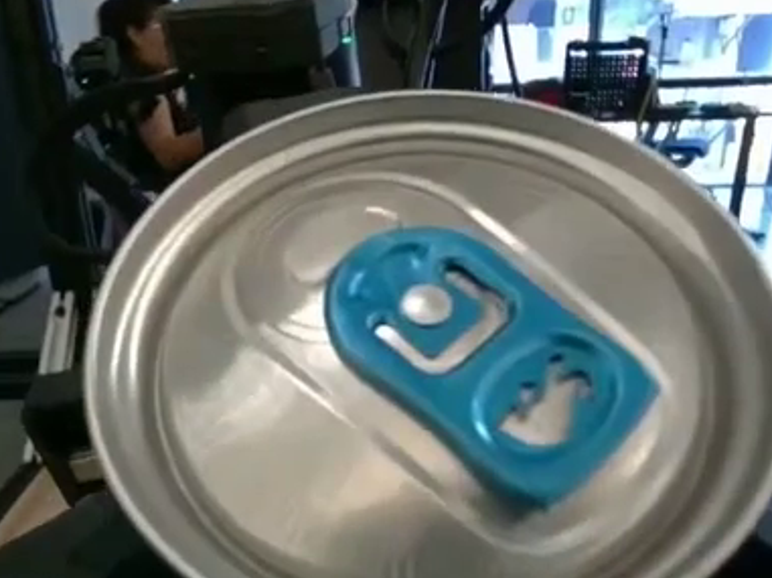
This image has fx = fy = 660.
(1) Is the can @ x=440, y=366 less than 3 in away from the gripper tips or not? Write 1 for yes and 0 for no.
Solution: 1
